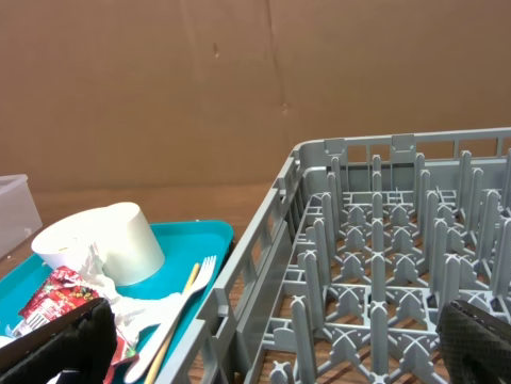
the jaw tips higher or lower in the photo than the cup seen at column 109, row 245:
lower
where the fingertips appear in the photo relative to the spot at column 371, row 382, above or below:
above
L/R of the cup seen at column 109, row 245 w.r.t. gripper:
left
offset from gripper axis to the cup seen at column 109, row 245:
7.8 inches to the left, 6.1 inches down
